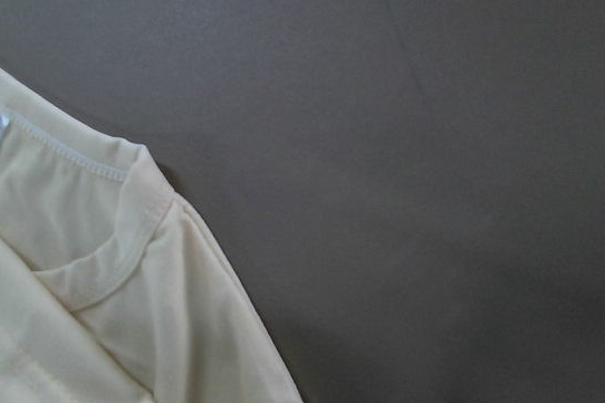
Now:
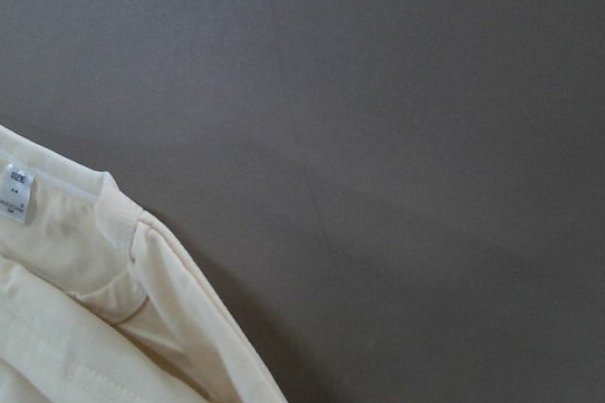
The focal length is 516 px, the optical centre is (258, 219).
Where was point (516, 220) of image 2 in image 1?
out of view
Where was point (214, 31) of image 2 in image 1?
out of view
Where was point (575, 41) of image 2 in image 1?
out of view
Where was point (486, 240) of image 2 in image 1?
out of view
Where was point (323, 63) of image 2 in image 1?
out of view
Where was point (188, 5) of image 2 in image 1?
out of view
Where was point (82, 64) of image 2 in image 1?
out of view
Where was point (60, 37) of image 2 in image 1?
out of view
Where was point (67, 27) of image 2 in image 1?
out of view
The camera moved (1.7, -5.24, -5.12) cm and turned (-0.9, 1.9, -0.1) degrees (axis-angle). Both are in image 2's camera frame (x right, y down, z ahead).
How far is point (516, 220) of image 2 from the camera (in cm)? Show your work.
In image 1: out of view, so can't triangulate
Estimated depth ≈ 20.3 cm
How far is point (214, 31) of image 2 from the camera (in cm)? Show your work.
In image 1: out of view, so can't triangulate
Estimated depth ≈ 24.6 cm
